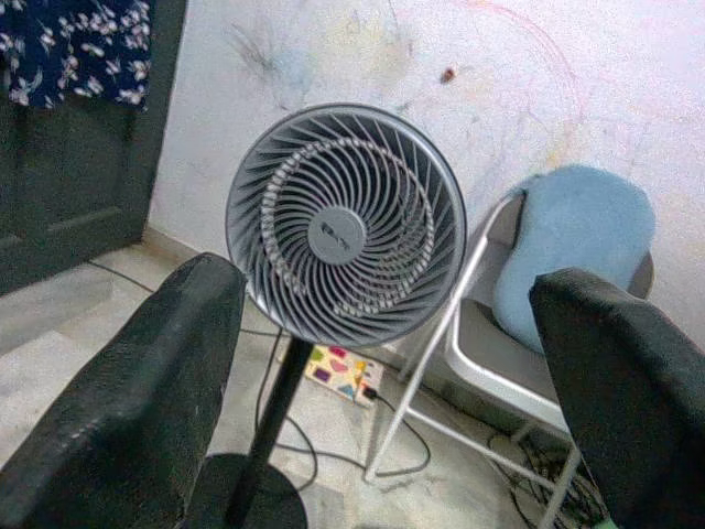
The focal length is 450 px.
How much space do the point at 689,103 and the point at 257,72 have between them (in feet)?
3.281

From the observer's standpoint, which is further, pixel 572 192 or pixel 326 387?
pixel 326 387

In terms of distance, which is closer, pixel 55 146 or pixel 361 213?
pixel 361 213

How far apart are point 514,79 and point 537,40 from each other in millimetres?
90

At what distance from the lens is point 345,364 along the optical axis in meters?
1.248

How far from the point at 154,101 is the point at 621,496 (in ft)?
4.479

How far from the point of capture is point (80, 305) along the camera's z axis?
110.7cm

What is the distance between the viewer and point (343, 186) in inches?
18.05

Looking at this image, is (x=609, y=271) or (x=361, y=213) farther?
(x=609, y=271)

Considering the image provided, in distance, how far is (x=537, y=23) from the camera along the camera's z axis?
983 millimetres

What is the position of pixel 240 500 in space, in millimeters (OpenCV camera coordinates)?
(-186, 405, 762)

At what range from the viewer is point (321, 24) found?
1.104 m

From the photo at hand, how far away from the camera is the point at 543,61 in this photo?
100.1 cm

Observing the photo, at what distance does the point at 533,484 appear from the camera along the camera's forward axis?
1106mm

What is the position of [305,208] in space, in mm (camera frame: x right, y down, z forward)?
(-47, -55, 470)

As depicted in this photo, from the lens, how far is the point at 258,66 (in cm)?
117.5

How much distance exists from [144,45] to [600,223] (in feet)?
3.503

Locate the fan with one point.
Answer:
(343,225)
